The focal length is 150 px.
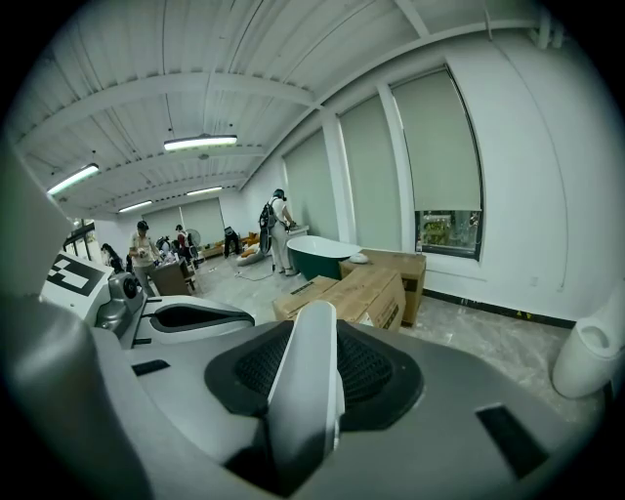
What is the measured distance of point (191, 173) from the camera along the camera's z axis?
315.8 cm

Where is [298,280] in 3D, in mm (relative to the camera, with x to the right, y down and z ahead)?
(-269, 510, 2425)

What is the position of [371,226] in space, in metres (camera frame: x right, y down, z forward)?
(0.787, -0.333, 1.952)

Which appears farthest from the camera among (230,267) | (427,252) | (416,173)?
(230,267)

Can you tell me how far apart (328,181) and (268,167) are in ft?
7.068

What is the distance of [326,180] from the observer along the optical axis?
90.92 inches

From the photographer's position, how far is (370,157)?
1.639 metres

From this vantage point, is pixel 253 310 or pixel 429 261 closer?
pixel 429 261

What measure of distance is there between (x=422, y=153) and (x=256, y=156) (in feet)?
12.593

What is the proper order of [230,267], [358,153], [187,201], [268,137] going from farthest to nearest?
[187,201]
[230,267]
[268,137]
[358,153]

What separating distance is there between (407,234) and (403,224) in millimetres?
127

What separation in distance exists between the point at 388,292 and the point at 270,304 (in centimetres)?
160.8

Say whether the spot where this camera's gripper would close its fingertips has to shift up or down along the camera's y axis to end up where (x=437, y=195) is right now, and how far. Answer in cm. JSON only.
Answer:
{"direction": "up", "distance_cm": 62.0}

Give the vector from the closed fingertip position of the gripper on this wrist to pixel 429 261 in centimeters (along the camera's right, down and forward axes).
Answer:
(125.9, 6.8, 127.4)

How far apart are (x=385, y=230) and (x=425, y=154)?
1.010 metres

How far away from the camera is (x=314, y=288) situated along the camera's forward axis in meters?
1.216

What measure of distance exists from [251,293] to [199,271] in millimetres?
2856

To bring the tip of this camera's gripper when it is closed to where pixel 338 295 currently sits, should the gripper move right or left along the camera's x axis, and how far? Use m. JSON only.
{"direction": "right", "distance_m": 0.126}

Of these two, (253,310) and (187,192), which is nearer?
(253,310)

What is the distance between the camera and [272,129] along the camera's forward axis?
7.648 feet

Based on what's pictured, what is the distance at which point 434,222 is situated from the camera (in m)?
1.382

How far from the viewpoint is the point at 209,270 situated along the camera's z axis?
12.137 ft

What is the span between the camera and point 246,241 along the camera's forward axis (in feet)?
16.732

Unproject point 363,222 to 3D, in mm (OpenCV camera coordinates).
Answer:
(702, -400, 2031)

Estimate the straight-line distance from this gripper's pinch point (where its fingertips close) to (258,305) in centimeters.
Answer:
205.2

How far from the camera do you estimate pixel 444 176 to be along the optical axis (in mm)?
1105

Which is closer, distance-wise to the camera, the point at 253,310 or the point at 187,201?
the point at 253,310
